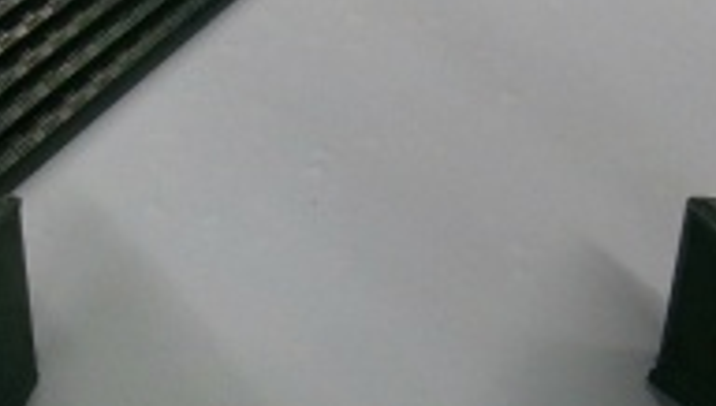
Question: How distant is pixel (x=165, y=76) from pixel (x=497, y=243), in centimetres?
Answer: 5.4 centimetres

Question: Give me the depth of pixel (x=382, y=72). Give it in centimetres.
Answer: 12.2 centimetres

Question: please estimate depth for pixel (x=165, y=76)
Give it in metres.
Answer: 0.119 metres

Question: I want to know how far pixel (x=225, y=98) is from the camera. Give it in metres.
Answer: 0.118 metres

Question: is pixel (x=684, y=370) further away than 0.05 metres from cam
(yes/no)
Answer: yes

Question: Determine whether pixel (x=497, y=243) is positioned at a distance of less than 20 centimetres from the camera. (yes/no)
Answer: yes

